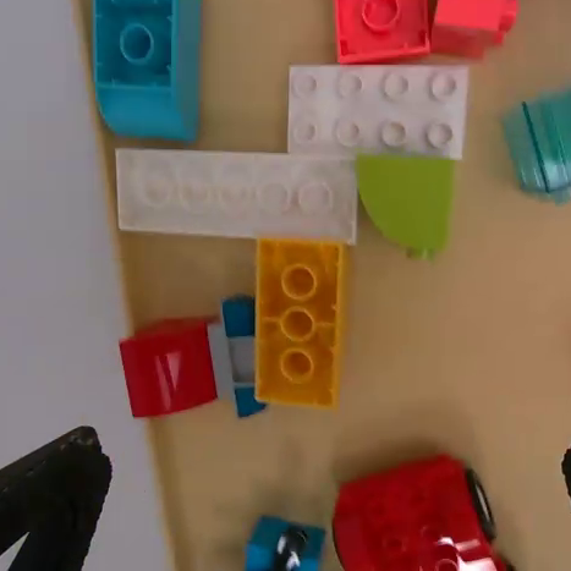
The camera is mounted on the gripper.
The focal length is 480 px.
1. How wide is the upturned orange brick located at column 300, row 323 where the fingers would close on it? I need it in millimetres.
approx. 33 mm
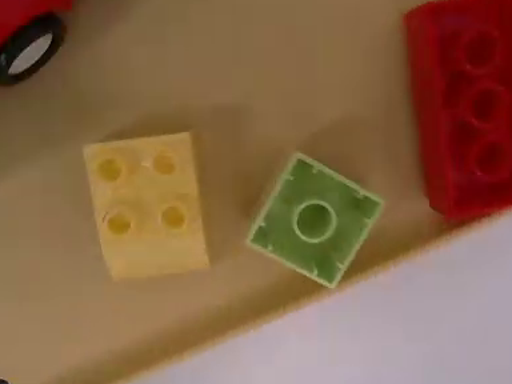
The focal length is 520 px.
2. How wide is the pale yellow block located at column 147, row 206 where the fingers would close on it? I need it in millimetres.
approx. 33 mm
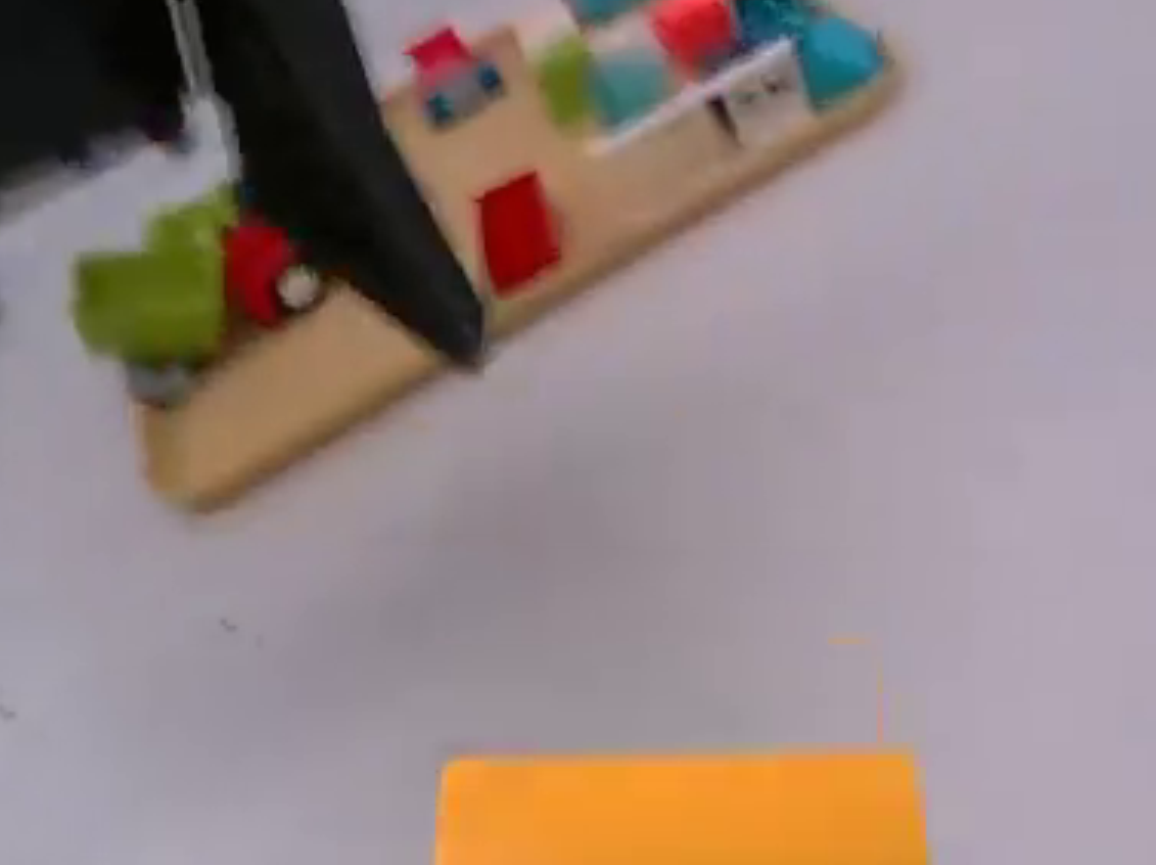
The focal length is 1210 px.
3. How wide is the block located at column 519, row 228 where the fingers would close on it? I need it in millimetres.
approx. 34 mm
